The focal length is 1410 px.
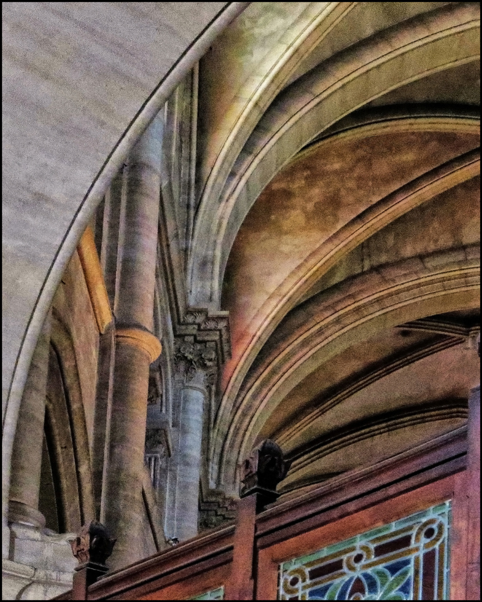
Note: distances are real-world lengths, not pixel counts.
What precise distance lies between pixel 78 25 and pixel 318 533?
8.40 ft

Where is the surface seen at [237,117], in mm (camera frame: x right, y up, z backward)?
(-35, 1652, -12695)

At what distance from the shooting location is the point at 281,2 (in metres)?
12.2

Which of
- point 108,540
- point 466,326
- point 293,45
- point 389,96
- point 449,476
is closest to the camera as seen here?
point 449,476

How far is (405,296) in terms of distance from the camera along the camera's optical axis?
17688mm

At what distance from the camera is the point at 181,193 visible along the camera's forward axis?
42.6 ft

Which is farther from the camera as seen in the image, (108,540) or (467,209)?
(467,209)

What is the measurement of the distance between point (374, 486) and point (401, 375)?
17.1 meters

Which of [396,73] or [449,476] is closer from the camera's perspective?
[449,476]

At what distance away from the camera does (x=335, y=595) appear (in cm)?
435

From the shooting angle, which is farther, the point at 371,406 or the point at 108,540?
the point at 371,406

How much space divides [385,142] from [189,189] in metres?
4.20

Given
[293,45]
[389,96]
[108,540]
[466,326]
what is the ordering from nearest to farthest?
[108,540] < [293,45] < [389,96] < [466,326]

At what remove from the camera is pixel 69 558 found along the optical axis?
699 cm

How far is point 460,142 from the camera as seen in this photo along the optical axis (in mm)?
16406

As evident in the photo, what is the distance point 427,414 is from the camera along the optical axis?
22250mm

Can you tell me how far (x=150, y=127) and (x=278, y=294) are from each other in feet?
19.3

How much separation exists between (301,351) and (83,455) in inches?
326

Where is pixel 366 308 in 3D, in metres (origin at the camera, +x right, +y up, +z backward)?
(1.57, -0.09, -17.66)

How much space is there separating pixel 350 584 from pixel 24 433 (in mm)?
3337

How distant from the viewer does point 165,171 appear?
11.8 metres

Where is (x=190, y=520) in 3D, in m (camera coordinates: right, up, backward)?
(-0.48, -2.12, -13.57)

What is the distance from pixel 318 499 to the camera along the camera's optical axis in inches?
176
